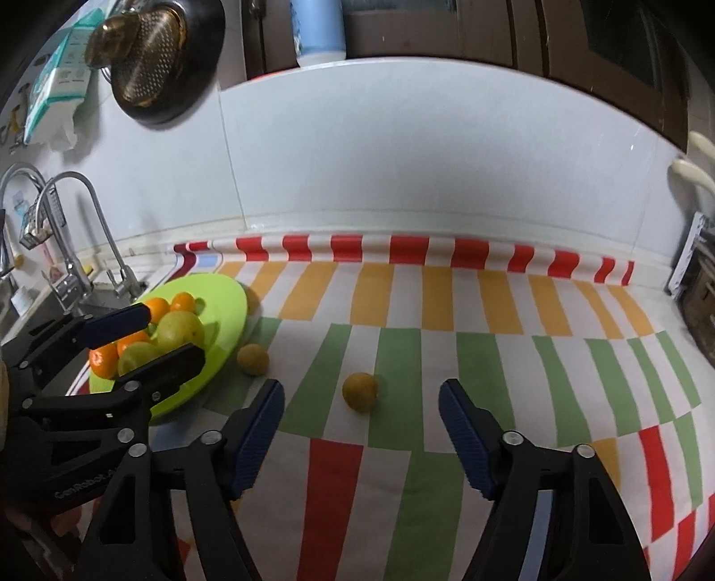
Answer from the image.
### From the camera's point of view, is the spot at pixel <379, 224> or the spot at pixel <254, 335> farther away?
I'd go with the spot at pixel <379, 224>.

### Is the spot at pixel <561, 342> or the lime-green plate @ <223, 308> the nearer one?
Looks like the spot at pixel <561, 342>.

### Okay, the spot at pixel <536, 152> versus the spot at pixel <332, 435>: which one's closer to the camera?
I'd say the spot at pixel <332, 435>.

